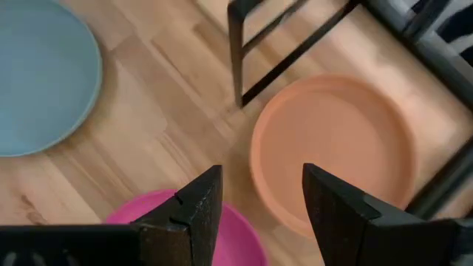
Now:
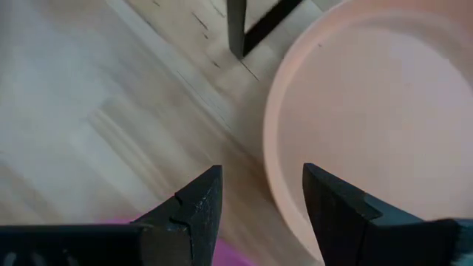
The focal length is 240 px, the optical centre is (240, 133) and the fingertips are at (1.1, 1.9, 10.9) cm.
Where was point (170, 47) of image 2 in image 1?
[203, 100]
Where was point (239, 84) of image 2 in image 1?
[240, 122]
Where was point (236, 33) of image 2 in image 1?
[237, 94]
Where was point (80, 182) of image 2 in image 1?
[151, 172]
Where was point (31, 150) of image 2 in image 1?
[126, 152]
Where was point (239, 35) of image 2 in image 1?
[239, 95]
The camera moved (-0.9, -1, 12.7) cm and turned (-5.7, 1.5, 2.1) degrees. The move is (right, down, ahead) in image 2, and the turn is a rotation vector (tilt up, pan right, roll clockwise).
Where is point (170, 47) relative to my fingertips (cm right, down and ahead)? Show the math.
Same point in image 1: (203, 100)
Lens distortion: small
With the camera's turn undone = (203, 100) rotated by (5.7, -1.5, -2.1) degrees = (194, 77)
Disparity in y = 77 - 47 = 30 px
Pixels from centre = 77 - 133 = -56 px
Depth = (focal length × move down - pixels from centre × move ahead) / disparity = (240 × (-1) - (-56) × 12.7) / 30 = (-240 - (-711.2)) / 30 = 471.2 / 30 = 15.7 cm
Right of the camera = (x - centre x) × depth / focal length = (170 - 240) × 15.7 / 240 = -4.6 cm
Down from the camera = (y - centre y) × depth / focal length = (47 - 133) × 15.7 / 240 = -5.6 cm
From the fingertips = (right, down, depth) - fingertips = (-4.6, -5.6, 15.7) - (1.1, 1.9, 10.9) = (-5.7, -7.5, 4.8) cm
Between the fingers? no
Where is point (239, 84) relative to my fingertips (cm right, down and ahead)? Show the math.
Same point in image 1: (240, 122)
Lens distortion: small, but the shift is too small to rely on once the turn is undone
Estimated depth ≈ 16.0 cm
Right of the camera = (x - centre x) × depth / focal length = (239 - 240) × 16.0 / 240 = -0.1 cm
Down from the camera = (y - centre y) × depth / focal length = (84 - 133) × 16.0 / 240 = -3.3 cm
From the fingertips = (right, down, depth) - fingertips = (-0.1, -3.3, 16.0) - (1.1, 1.9, 10.9) = (-1.2, -5.2, 5.1) cm
Between the fingers? no
